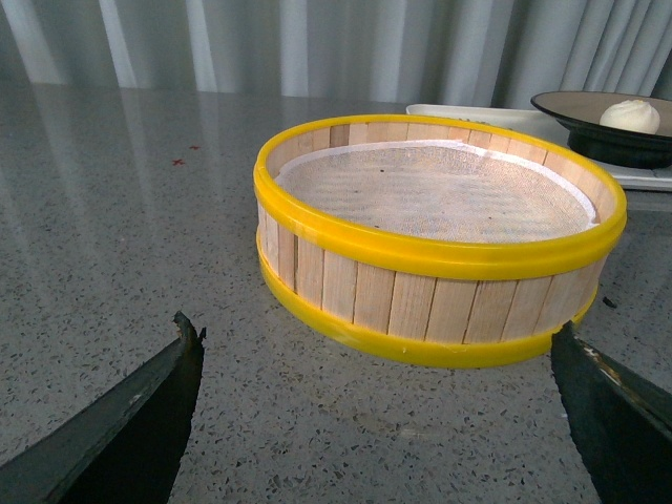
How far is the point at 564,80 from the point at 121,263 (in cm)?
73.3

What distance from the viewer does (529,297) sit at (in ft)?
0.61

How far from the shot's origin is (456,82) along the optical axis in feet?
2.34

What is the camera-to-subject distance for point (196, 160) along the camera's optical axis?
1.409 feet

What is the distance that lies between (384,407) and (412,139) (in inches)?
9.77

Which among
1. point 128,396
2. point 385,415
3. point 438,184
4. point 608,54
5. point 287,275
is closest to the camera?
point 128,396

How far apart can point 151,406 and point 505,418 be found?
0.16m

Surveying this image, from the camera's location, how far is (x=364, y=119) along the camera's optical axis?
34.5cm

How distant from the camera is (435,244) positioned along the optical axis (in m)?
0.17

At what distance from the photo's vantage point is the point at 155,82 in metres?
0.72

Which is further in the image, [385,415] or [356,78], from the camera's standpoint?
[356,78]

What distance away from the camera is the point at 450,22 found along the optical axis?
680 mm

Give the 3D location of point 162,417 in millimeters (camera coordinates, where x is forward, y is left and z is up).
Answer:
(79, 33, -30)

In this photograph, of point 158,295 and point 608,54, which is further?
point 608,54

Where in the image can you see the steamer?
[435, 235]

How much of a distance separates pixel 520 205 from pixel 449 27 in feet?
1.69

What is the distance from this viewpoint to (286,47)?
2.256 feet

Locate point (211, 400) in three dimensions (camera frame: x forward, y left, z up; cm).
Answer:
(18.0, 5.3, -6.1)
